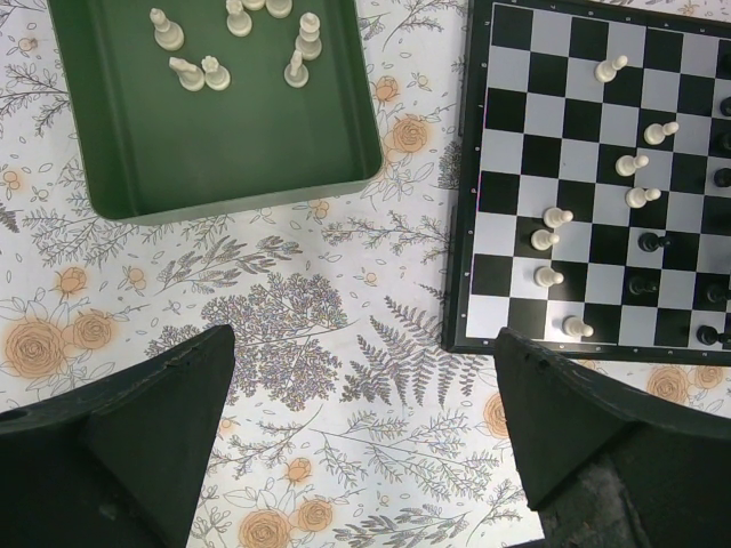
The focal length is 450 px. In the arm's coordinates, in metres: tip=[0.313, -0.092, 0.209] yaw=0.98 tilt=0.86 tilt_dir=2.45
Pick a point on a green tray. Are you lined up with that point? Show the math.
Green tray: pixel (171, 153)
Where the gripper would land if it went straight down: (331, 300)
Gap right in the picture ≈ -0.119 m
Gap up in the picture ≈ 0.108 m
Picture right, in the arm's axes = (cos(yaw), sin(yaw)) = (cos(0.98), sin(0.98)) = (0.557, 0.830)
Picture up, in the arm's axes = (-sin(yaw), cos(yaw)) = (-0.830, 0.557)
Move = gap right · picture right + gap up · picture up = -0.119 · (0.557, 0.830) + 0.108 · (-0.830, 0.557) = (-0.156, -0.039) m
New position = tip + move = (0.313, -0.092) + (-0.156, -0.039) = (0.157, -0.131) m
Distance to move = √((-0.156)² + (-0.039)²) = 0.161 m
Lined up (within 0.02 m)? 0.161 ≥ 0.02, so no
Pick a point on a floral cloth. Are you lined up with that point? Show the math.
Floral cloth: pixel (363, 436)
Where the gripper would land if it went straight down: (331, 300)
Gap right in the picture ≈ 0.026 m
Gap up in the picture ≈ -0.108 m
Picture right, in the arm's axes = (cos(yaw), sin(yaw)) = (cos(0.98), sin(0.98)) = (0.557, 0.830)
Picture up, in the arm's axes = (-sin(yaw), cos(yaw)) = (-0.830, 0.557)
Move = gap right · picture right + gap up · picture up = 0.026 · (0.557, 0.830) + (-0.108) · (-0.830, 0.557) = (0.104, -0.039) m
New position = tip + move = (0.313, -0.092) + (0.104, -0.039) = (0.417, -0.131) m
Distance to move = √(0.104² + (-0.039)²) = 0.111 m
Lined up (within 0.02 m)? 0.111 ≥ 0.02, so no
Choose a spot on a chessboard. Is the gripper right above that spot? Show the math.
Chessboard: pixel (546, 130)
Where the gripper would land if it went straight down: (331, 300)
Gap right in the picture ≈ 0.164 m
Gap up in the picture ≈ 0.135 m
Picture right, in the arm's axes = (cos(yaw), sin(yaw)) = (cos(0.98), sin(0.98)) = (0.557, 0.830)
Picture up, in the arm's axes = (-sin(yaw), cos(yaw)) = (-0.830, 0.557)
Move = gap right · picture right + gap up · picture up = 0.164 · (0.557, 0.830) + 0.135 · (-0.830, 0.557) = (-0.021, 0.211) m
New position = tip + move = (0.313, -0.092) + (-0.021, 0.211) = (0.292, 0.119) m
Distance to move = √((-0.021)² + 0.211²) = 0.212 m
Lined up (within 0.02 m)? 0.212 ≥ 0.02, so no
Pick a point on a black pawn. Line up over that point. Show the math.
Black pawn: pixel (651, 242)
Where the gripper would land if it went straight down: (331, 300)
Gap right in the picture ≈ 0.254 m
Gap up in the picture ≈ 0.050 m
Picture right, in the arm's axes = (cos(yaw), sin(yaw)) = (cos(0.98), sin(0.98)) = (0.557, 0.830)
Picture up, in the arm's axes = (-sin(yaw), cos(yaw)) = (-0.830, 0.557)
Move = gap right · picture right + gap up · picture up = 0.254 · (0.557, 0.830) + 0.050 · (-0.830, 0.557) = (0.100, 0.239) m
New position = tip + move = (0.313, -0.092) + (0.100, 0.239) = (0.413, 0.147) m
Distance to move = √(0.100² + 0.239²) = 0.259 m
Lined up before moving (within 0.02 m)? 0.259 ≥ 0.02, so no
